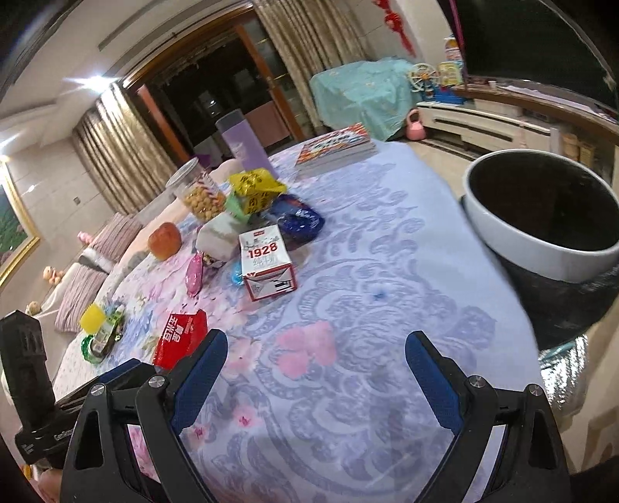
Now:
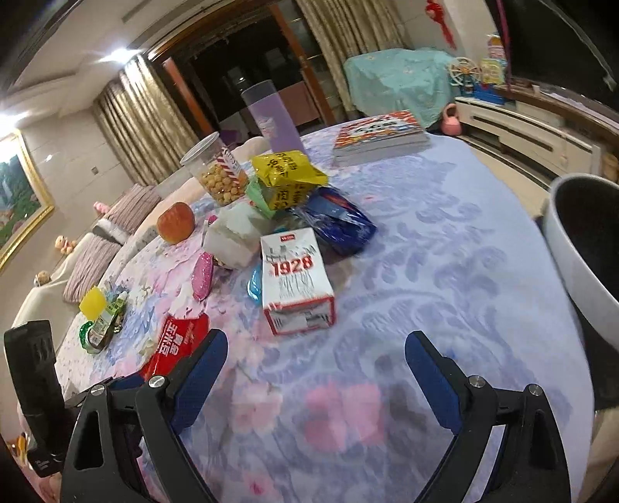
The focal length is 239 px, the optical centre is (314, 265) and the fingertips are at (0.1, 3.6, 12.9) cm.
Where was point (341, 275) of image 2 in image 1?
[301, 257]
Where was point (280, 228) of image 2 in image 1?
[253, 228]
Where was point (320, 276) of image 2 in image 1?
[282, 254]
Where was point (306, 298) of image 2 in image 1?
[272, 267]
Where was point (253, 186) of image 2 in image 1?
[231, 199]
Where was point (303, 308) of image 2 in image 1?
[271, 275]
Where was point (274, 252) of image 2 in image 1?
[249, 244]
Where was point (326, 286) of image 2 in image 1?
[286, 259]
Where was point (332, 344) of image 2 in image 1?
[295, 302]
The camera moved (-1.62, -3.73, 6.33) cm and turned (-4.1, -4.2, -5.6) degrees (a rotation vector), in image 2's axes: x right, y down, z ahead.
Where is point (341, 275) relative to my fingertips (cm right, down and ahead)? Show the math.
Match in image 1: (301, 257)
Lens distortion: small
Corrected for the turn = (301, 257) rotated by (4.1, 4.2, 5.6) degrees = (320, 239)
Disparity in y = 239 - 275 = -36 px
Pixels from centre = 239 - 265 = -26 px
Depth = (focal length * move down - pixels from centre * move ahead) / disparity = (239 * (-3.73) - (-26) * 6.33) / (-36) = (-891.47 - (-164.58)) / (-36) = -726.89 / (-36) = 20.2 cm
Right of the camera = (x - centre x) * depth / focal length = (341 - 314) * 20.2 / 239 = 2.3 cm
Down from the camera = (y - centre y) * depth / focal length = (275 - 265) * 20.2 / 239 = 0.8 cm
From the fingertips = (right, down, depth) - fingertips = (2.3, 0.8, 20.2) - (0.1, 3.6, 12.9) = (2.2, -2.8, 7.3) cm
Is that point where the fingertips would close? no
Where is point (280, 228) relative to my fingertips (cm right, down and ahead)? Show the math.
Match in image 1: (253, 228)
Lens distortion: small
Corrected for the turn = (253, 228) rotated by (4.1, 4.2, 5.6) degrees = (275, 206)
Disparity in y = 206 - 228 = -22 px
Pixels from centre = 206 - 265 = -59 px
Depth = (focal length * move down - pixels from centre * move ahead) / disparity = (239 * (-3.73) - (-59) * 6.33) / (-22) = (-891.47 - (-373.47)) / (-22) = -518 / (-22) = 23.5 cm
Right of the camera = (x - centre x) * depth / focal length = (280 - 314) * 23.5 / 239 = -3.3 cm
Down from the camera = (y - centre y) * depth / focal length = (228 - 265) * 23.5 / 239 = -3.6 cm
From the fingertips = (right, down, depth) - fingertips = (-3.3, -3.6, 23.5) - (0.1, 3.6, 12.9) = (-3.4, -7.2, 10.6) cm
Is that point where the fingertips would close? no
